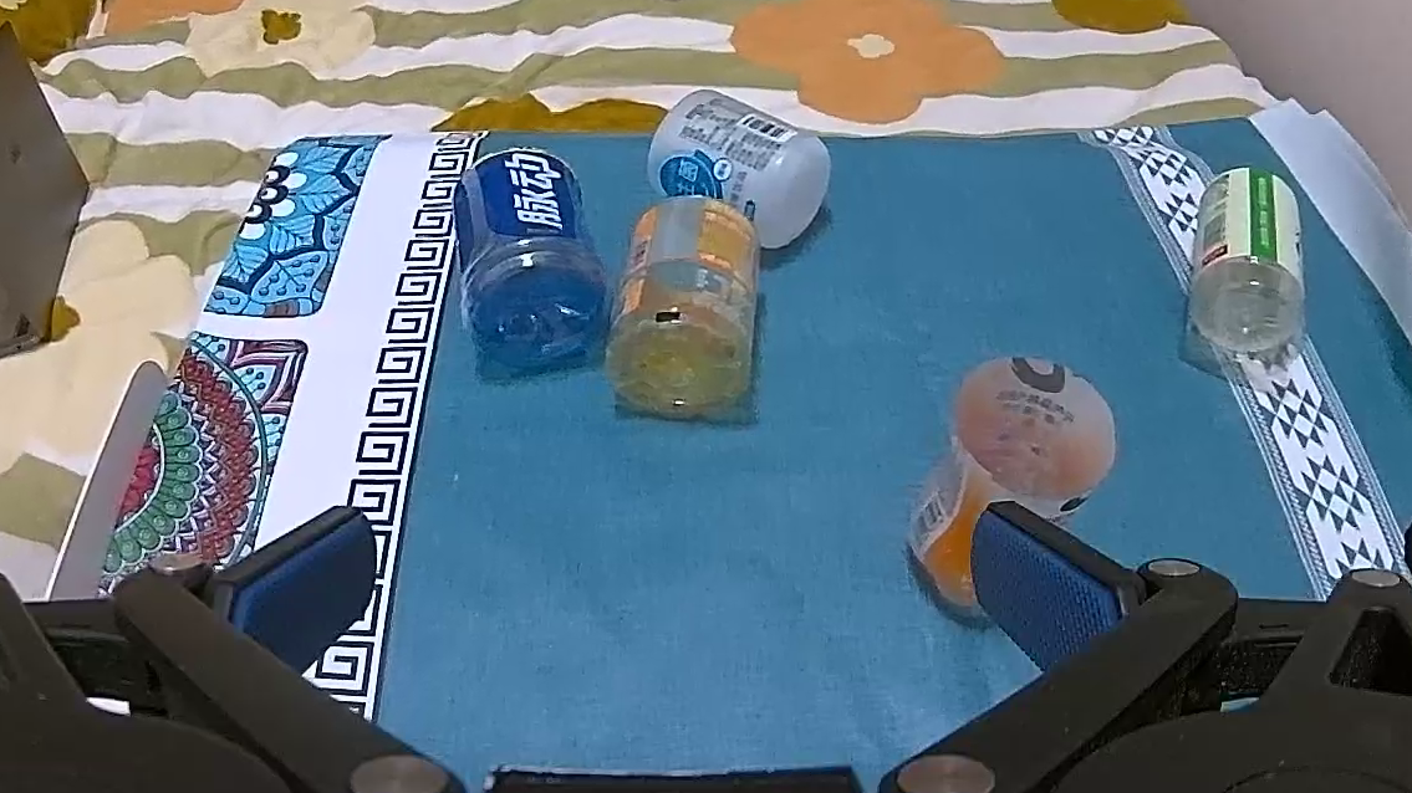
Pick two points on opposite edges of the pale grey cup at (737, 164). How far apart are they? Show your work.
Physical size ≈ 9.0 cm
Opposite edges: (659, 123), (821, 208)
Size in the image = √((821 - 659)² + (208 - 123)²) = 183 px
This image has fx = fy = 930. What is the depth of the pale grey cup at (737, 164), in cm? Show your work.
Depth = focal length · physical size / size in the image = 930 · 9.0 / 183 = 45.7 cm
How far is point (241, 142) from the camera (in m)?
0.848
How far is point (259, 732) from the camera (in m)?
0.065
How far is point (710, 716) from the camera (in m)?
0.301
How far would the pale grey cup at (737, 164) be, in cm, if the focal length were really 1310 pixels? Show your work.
Depth = focal length · physical size / size in the image = 1310 · 9.0 / 183 = 64.4 cm
